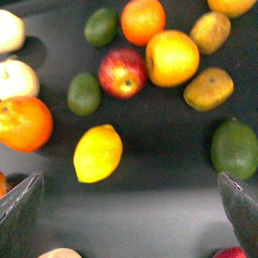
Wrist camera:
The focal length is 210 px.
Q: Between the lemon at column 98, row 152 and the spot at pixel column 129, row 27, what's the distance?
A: Around 9.1in, point to point.
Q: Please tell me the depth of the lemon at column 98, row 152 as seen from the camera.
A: About 11.7in from the camera.
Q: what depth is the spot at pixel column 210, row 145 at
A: Roughly 13.2in from the viewpoint.
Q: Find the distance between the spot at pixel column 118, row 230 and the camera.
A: 12.4in from the camera.
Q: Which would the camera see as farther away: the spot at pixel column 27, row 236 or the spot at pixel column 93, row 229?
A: I'd go with the spot at pixel column 93, row 229.
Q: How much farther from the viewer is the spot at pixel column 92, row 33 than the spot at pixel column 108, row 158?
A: Roughly 4.3in farther from the camera.
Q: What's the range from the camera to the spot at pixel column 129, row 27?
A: Around 14.9in.
